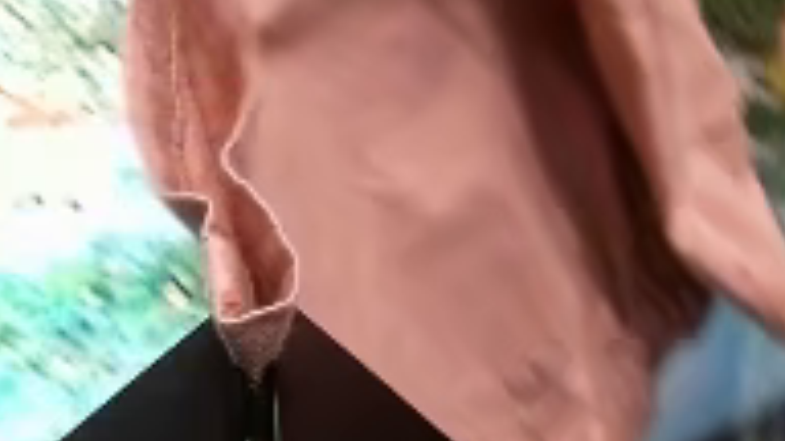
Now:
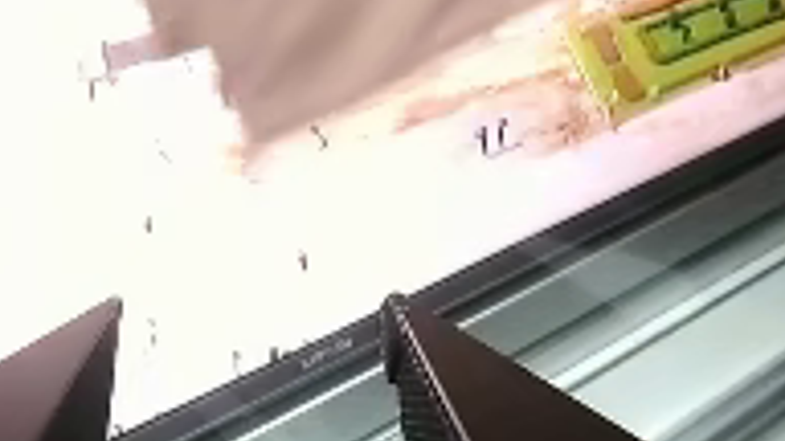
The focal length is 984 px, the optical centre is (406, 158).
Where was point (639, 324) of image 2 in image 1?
out of view
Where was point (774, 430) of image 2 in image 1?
out of view
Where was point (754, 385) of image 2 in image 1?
out of view
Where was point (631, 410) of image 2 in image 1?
out of view
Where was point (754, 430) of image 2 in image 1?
out of view
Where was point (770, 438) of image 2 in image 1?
out of view
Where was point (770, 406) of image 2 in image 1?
out of view
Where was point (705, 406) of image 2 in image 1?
out of view
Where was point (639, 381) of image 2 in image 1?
out of view
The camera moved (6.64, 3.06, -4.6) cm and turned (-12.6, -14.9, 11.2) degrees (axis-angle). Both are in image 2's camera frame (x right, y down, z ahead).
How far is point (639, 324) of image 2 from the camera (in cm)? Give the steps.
Same point in image 1: out of view, so can't triangulate
Estimated depth ≈ 38.8 cm
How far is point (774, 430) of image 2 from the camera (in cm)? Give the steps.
Same point in image 1: out of view, so can't triangulate
Estimated depth ≈ 44.0 cm
